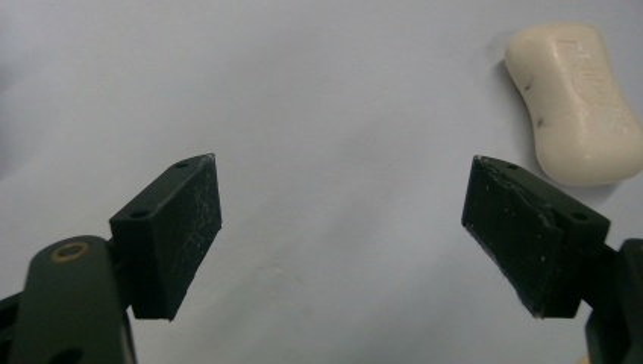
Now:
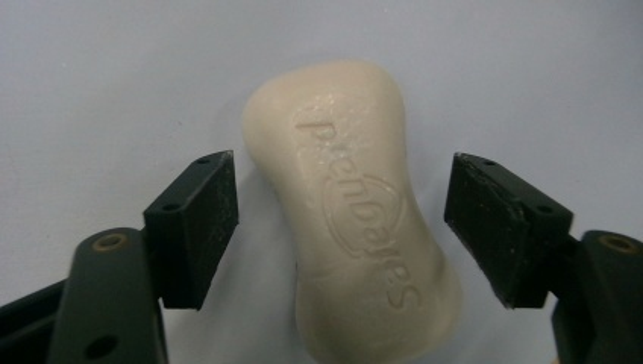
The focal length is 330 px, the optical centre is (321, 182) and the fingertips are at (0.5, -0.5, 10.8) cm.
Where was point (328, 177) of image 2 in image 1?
[575, 66]
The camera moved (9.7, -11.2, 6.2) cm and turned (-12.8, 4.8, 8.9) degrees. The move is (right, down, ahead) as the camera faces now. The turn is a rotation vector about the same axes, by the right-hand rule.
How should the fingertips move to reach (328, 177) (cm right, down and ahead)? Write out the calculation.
Same point in image 1: (575, 66)
Lens distortion: small
Corrected for the turn = (575, 66) rotated by (12.8, -4.8, -8.9) degrees = (534, -55)
Shift in y = -55 − 177 = -232 px
Pixels from centre = -55 − 182 = -237 px
Depth = (focal length × move down − pixels from centre × move ahead) / shift = (330 × (-11.2) − (-237) × 6.2) / (-232) = (-3696 − (-1469.4)) / (-232) = -2226.6 / (-232) = 9.6 cm
Right of the camera = (x − centre x) × depth / focal length = (328 − 321) × 9.6 / 330 = 0.2 cm
Down from the camera = (y − centre y) × depth / focal length = (177 − 182) × 9.6 / 330 = -0.1 cm
Offset = (right, down, depth) − fingertips = (0.2, -0.1, 9.6) − (0.5, -0.5, 10.8) = (-0.3, 0.4, -1.2) cm
Between the fingers? yes
